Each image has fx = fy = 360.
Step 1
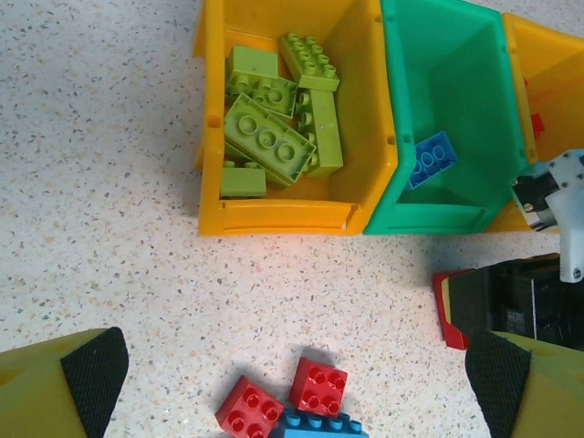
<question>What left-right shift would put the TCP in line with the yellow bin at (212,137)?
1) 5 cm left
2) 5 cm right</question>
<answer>1</answer>
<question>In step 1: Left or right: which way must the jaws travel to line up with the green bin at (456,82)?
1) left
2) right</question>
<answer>2</answer>
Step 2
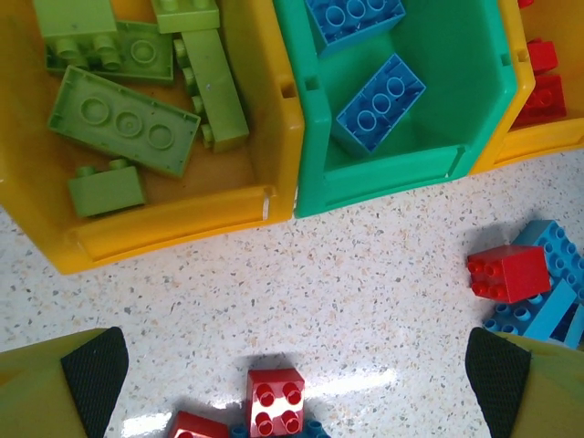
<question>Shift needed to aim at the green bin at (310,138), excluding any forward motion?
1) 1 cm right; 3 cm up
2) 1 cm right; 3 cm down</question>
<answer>1</answer>
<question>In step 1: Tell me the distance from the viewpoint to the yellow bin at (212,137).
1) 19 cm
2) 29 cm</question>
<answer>1</answer>
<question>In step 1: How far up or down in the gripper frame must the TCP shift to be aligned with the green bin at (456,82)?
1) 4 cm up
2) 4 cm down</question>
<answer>1</answer>
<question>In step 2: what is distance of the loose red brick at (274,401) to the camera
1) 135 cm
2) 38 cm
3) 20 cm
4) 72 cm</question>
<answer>3</answer>
